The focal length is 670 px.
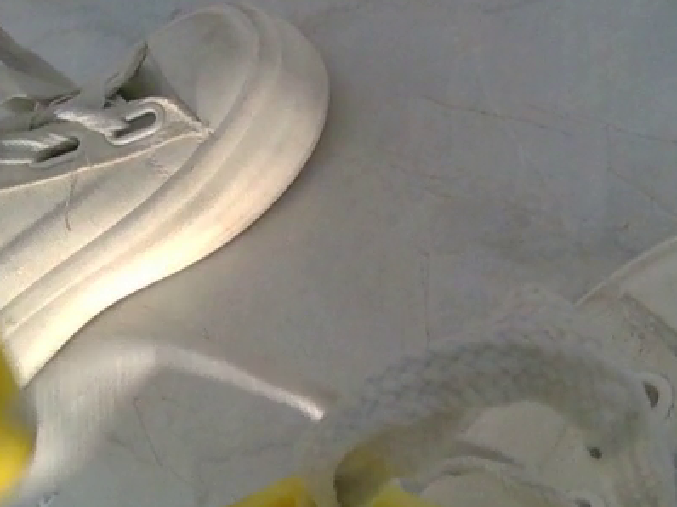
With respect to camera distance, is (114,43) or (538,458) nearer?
(538,458)

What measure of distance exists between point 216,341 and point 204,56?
0.109 metres

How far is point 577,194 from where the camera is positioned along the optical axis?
228mm

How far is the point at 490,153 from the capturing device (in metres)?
0.247

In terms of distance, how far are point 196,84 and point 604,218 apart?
0.496 feet

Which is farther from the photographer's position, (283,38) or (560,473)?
(283,38)

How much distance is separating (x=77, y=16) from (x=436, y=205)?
26.7cm

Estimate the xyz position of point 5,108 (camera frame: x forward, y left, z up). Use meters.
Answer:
(0.240, 0.121, 0.053)

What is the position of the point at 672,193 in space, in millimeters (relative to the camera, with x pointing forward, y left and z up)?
(216, -107, 19)

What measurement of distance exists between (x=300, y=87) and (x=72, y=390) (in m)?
0.158

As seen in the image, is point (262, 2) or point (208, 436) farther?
point (262, 2)

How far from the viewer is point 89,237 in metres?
0.248

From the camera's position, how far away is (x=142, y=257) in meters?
0.262

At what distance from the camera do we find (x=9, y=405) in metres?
0.125

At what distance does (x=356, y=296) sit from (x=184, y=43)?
0.118 metres

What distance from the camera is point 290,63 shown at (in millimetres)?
254

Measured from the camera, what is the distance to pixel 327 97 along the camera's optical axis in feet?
0.890

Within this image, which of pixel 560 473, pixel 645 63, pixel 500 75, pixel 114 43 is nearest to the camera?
pixel 560 473

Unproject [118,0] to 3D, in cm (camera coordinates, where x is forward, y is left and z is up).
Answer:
(37.9, 12.6, 14.4)

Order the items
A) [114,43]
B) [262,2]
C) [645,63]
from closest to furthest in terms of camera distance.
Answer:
1. [645,63]
2. [262,2]
3. [114,43]

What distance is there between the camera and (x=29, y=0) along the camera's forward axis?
41.8 centimetres

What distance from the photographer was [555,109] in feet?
0.801

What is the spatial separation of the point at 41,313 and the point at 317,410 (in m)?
0.120
